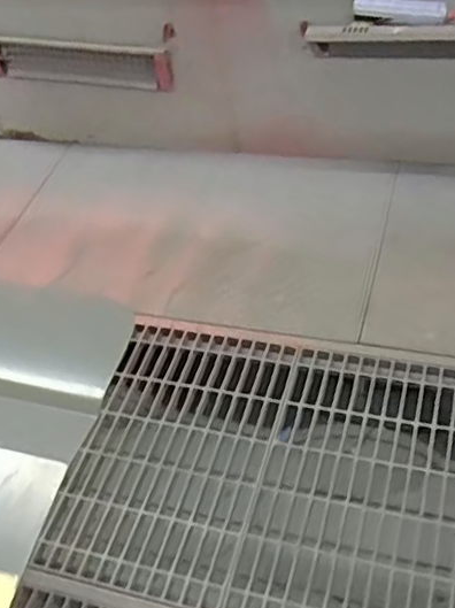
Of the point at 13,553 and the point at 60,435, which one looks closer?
the point at 13,553

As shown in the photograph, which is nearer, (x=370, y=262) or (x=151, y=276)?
(x=370, y=262)

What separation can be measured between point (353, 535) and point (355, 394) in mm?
339

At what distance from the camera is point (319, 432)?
1.88 metres

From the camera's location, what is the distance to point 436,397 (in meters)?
1.70

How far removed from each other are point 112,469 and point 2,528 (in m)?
0.97

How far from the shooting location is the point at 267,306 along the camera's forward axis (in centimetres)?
191.3

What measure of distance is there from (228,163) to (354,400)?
0.84m

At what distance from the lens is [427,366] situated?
67.50 inches

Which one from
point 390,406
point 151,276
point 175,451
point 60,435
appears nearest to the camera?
point 60,435

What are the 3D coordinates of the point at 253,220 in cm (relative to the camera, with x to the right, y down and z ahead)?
(8.2, -26.3, 222.2)

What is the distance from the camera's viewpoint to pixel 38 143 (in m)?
2.52

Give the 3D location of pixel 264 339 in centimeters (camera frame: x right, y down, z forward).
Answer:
(9.8, 9.2, 185.5)

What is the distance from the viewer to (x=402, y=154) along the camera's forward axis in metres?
2.31

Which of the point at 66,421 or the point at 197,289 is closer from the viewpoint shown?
the point at 66,421

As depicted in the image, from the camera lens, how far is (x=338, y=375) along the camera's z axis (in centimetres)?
175.8

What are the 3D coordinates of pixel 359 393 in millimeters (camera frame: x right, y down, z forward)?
(321, 217, 1734)

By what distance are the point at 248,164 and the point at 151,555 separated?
1130 mm

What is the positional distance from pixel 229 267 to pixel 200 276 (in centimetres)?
8.4

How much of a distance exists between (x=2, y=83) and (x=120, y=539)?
1502mm

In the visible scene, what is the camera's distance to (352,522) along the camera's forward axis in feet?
5.74

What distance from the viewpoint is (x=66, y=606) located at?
59.00 inches

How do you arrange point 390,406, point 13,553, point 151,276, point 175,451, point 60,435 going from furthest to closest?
point 151,276 > point 175,451 > point 390,406 > point 60,435 > point 13,553
